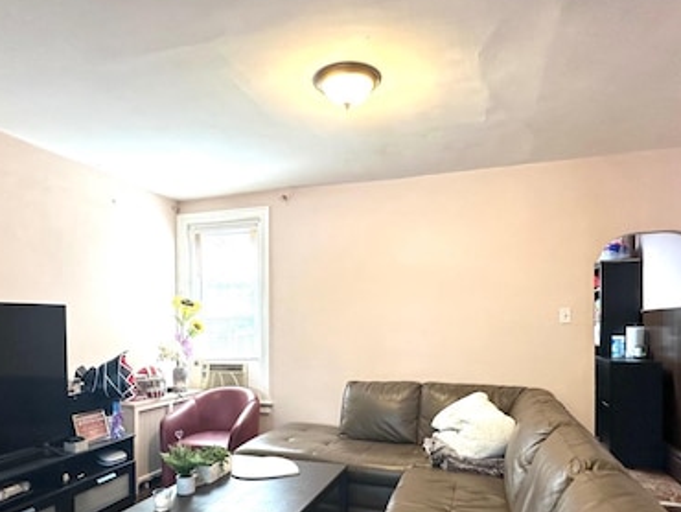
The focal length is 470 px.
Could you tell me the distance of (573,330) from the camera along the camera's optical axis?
11.7ft

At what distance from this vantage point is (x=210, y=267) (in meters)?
4.62

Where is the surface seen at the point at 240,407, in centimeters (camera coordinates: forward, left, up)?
(383, 86, -131)

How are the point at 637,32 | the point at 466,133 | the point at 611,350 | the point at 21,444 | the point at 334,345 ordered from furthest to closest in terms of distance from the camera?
the point at 611,350, the point at 334,345, the point at 466,133, the point at 21,444, the point at 637,32

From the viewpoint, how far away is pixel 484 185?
3919 millimetres

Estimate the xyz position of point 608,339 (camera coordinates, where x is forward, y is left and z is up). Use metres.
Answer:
(4.95, -2.80, -0.92)

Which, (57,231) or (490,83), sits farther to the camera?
(57,231)

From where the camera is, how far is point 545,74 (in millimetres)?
2499

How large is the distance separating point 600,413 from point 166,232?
449cm

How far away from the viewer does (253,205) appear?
447 centimetres

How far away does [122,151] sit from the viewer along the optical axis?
341cm

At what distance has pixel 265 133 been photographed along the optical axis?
3.12m

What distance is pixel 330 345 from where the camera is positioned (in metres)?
4.10

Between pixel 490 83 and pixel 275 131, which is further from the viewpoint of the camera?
pixel 275 131

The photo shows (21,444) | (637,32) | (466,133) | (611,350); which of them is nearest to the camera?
(637,32)

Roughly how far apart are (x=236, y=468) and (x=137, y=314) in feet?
6.77

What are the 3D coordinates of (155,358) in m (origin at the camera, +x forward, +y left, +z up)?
(4.17, 1.70, -0.96)

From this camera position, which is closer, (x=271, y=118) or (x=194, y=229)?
(x=271, y=118)

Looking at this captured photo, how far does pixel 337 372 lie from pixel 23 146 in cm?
284

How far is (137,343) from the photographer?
3.97m

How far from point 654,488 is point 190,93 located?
4272mm

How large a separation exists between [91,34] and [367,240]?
253 cm

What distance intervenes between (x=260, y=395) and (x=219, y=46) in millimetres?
2977
